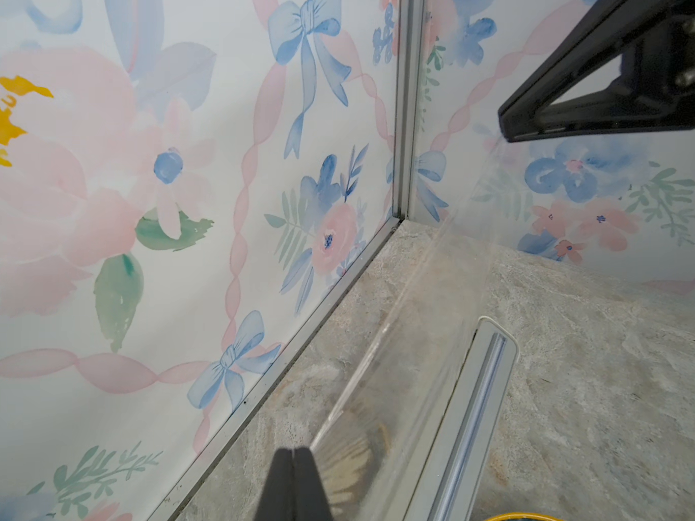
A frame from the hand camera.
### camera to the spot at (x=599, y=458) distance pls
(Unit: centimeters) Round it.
roughly 43 centimeters

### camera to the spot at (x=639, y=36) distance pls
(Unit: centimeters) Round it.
roughly 17 centimeters

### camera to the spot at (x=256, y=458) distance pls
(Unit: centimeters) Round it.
roughly 42 centimeters

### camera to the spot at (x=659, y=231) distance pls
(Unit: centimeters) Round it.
roughly 62 centimeters

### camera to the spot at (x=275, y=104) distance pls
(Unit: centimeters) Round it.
roughly 40 centimeters

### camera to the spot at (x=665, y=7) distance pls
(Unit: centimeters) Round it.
roughly 16 centimeters

